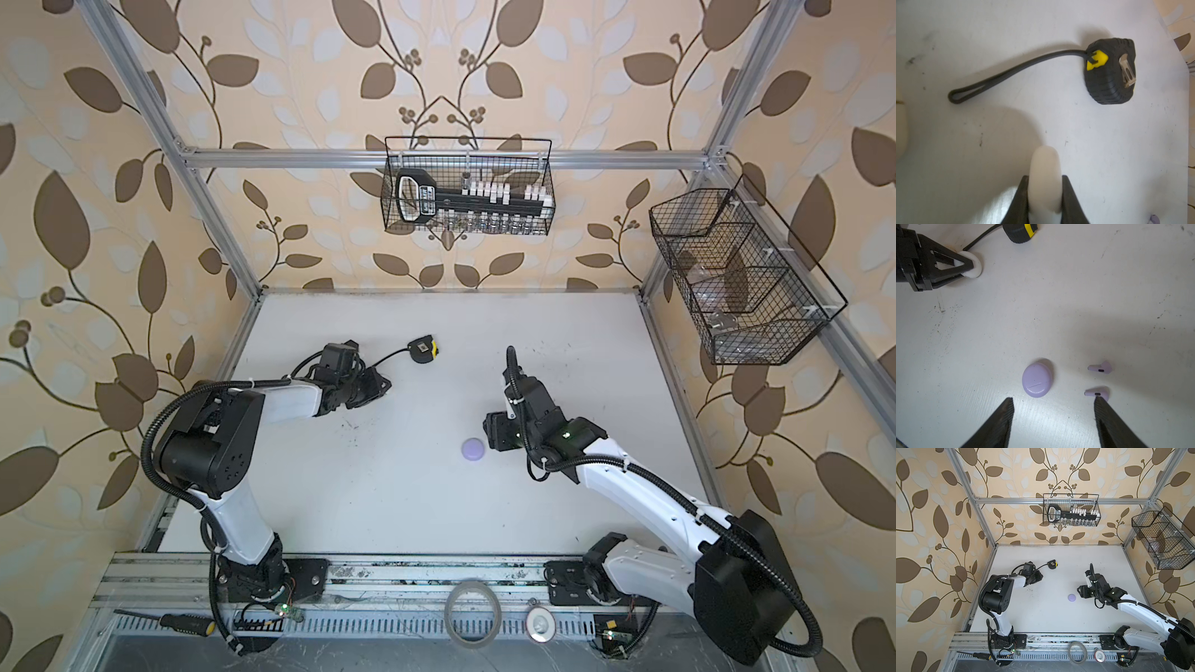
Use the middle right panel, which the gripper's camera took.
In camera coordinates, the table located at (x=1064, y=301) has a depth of twenty-two centimetres.
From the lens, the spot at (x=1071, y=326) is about twenty-one centimetres away.
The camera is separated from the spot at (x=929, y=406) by twenty-eight centimetres.
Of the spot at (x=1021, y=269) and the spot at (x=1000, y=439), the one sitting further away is the spot at (x=1021, y=269).
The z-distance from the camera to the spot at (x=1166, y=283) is eighteen centimetres.
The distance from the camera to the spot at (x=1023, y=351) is twenty-three centimetres.
